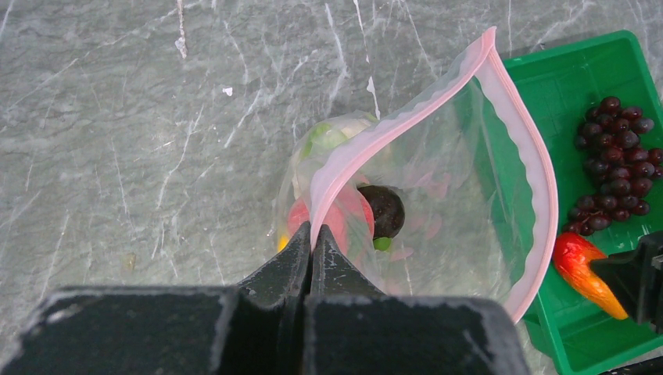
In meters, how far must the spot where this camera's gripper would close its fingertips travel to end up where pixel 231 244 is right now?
0.27

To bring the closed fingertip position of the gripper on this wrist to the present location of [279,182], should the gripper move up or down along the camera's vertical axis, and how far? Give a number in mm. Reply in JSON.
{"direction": "up", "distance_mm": 26}

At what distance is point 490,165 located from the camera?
445 mm

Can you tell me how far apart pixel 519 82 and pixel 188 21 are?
44.1cm

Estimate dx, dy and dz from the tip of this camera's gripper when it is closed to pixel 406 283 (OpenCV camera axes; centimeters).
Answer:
(10.0, 9.9, 26.6)

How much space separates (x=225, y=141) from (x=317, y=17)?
0.20 meters

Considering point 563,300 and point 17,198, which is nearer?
point 17,198

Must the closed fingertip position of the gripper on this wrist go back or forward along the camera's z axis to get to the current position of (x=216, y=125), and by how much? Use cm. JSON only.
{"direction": "forward", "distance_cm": 25.2}

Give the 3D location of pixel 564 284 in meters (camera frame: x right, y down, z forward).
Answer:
(0.310, 0.126, 0.442)

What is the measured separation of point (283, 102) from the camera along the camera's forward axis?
0.41 metres

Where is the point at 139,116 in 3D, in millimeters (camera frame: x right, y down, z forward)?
(-223, -85, 390)

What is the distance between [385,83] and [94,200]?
37.3cm

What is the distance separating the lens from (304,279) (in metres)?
0.09

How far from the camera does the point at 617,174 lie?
414mm

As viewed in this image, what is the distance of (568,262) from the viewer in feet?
1.35

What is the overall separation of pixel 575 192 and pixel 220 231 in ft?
1.54

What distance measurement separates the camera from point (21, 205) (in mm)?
364

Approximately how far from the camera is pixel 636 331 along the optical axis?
40.6 centimetres

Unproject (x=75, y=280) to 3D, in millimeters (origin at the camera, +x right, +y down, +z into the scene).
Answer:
(-279, 99, 365)

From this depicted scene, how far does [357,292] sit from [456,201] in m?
0.39

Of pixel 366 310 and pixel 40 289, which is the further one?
pixel 40 289

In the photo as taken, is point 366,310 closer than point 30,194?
Yes

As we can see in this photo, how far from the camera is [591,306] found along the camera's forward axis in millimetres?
446

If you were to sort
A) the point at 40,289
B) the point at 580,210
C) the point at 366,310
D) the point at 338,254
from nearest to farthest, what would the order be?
1. the point at 366,310
2. the point at 338,254
3. the point at 40,289
4. the point at 580,210

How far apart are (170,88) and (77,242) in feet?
0.66

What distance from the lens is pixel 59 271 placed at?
1.191ft

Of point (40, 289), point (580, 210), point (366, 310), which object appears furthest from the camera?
point (580, 210)
